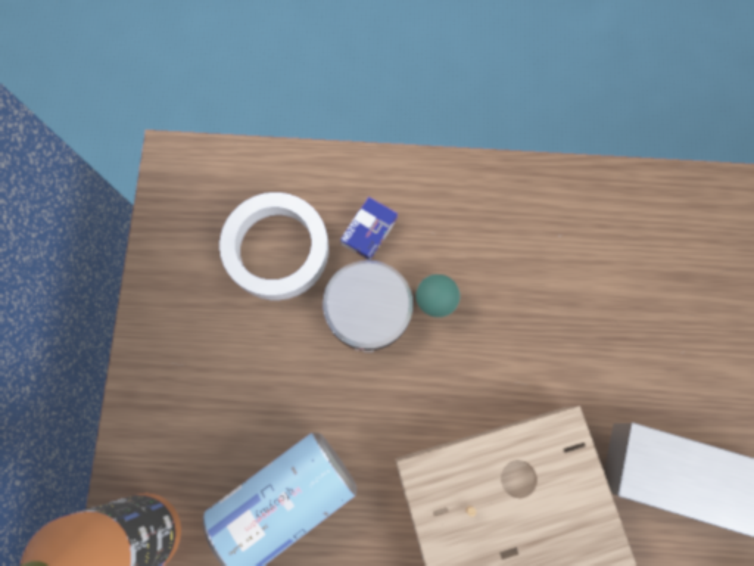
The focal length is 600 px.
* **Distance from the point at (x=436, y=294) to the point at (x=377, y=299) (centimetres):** 5.6
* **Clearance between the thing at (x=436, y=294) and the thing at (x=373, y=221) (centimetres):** 5.6
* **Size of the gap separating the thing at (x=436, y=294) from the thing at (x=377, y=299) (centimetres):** 0.5
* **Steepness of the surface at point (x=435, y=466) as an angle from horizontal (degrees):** 0
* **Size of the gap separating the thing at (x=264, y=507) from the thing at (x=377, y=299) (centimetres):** 8.4
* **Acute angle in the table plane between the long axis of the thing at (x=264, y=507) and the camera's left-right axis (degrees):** 36
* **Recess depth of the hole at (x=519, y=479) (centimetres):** 1.1
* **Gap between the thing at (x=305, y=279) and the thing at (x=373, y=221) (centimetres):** 1.3
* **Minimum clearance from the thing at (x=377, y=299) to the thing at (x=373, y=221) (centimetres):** 0.7
